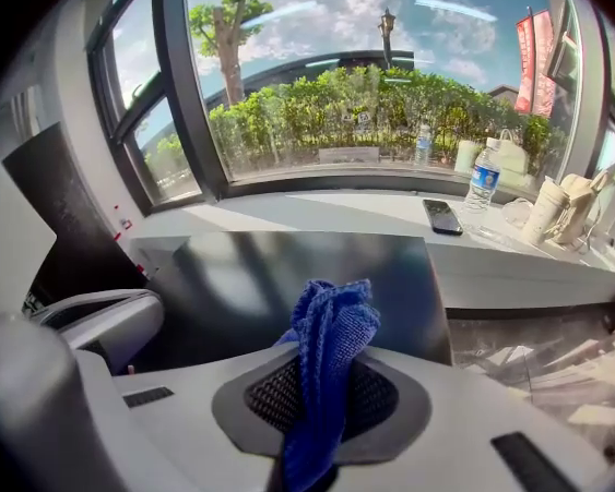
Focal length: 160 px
<question>How far is the spot at pixel column 389, row 129 from where the picture was taken? Measure in mm. Answer in JSON.</question>
<answer>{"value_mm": 488}</answer>
<question>How far is the spot at pixel column 235, row 311 from where the picture was taken? Measure in mm. Answer in JSON.</question>
<answer>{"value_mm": 157}</answer>
<question>How far is the spot at pixel column 319, row 213 from where the picture was taken? Measure in mm. Answer in JSON.</question>
<answer>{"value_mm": 483}</answer>
<question>How far is the spot at pixel column 380, row 184 from where the picture was taken? Measure in mm. Answer in JSON.</question>
<answer>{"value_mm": 543}</answer>
<question>How far is the spot at pixel column 290, row 277 from where the picture was taken? Measure in mm. Answer in JSON.</question>
<answer>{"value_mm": 179}</answer>
<question>How far is the spot at pixel column 461, row 254 from where the picture was taken? Measure in mm. Answer in JSON.</question>
<answer>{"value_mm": 293}</answer>
<question>please estimate depth for the spot at pixel column 379, row 117
Measure in mm. Answer in JSON.</question>
<answer>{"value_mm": 473}</answer>
